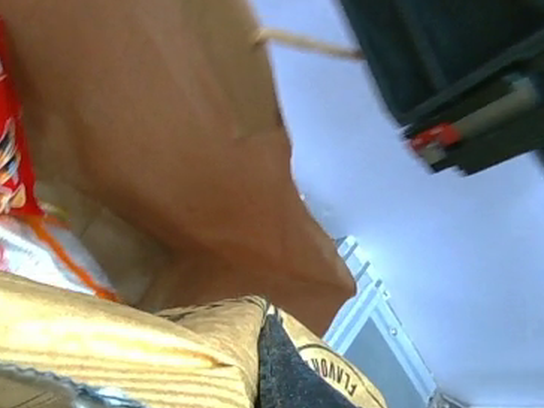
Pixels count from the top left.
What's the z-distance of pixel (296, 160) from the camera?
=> 26.2 inches
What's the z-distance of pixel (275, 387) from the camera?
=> 3.6 inches
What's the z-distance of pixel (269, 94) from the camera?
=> 10.4 inches
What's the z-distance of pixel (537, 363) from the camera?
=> 25.7 inches
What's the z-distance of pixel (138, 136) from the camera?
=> 13.0 inches
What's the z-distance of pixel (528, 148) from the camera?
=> 6.8 inches
